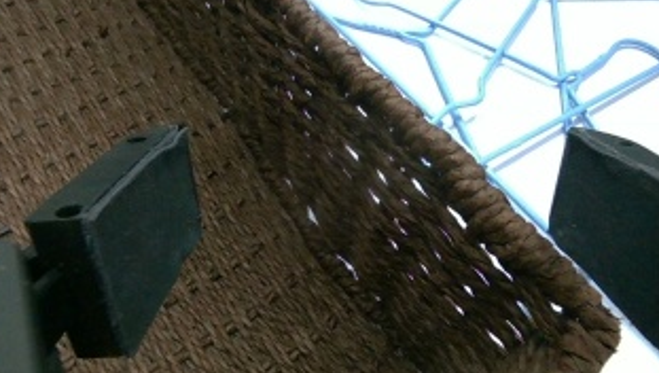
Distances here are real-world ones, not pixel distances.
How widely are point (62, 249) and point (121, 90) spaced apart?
228 mm

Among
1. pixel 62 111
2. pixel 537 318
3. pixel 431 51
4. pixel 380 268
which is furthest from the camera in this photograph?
pixel 431 51

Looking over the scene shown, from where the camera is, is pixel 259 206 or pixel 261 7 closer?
pixel 261 7

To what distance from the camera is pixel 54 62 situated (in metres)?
0.277

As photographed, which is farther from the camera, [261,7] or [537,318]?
[261,7]

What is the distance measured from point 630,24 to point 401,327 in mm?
324

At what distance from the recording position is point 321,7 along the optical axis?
0.330 m

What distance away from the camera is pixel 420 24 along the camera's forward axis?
33.1cm

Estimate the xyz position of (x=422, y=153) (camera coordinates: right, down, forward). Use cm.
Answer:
(2.4, -0.8, 11.8)

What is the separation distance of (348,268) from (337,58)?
0.360 ft

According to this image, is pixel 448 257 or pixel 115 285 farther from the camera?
pixel 448 257

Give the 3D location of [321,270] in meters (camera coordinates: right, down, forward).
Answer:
(-0.004, 0.040, 0.219)

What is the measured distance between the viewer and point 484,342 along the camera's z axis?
0.136m

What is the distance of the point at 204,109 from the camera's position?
10.51 inches

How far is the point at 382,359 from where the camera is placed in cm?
19.8

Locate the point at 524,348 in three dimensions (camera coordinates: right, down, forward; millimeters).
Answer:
(49, 40, 111)

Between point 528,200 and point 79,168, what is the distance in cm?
24.1

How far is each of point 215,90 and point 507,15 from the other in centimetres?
22.7

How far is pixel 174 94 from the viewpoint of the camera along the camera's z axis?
0.890 feet

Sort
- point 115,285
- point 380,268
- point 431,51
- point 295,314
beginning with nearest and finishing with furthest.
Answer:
point 115,285
point 380,268
point 295,314
point 431,51

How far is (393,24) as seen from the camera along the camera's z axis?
0.328 meters

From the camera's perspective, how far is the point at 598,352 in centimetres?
8.9

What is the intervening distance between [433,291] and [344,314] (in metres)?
0.069
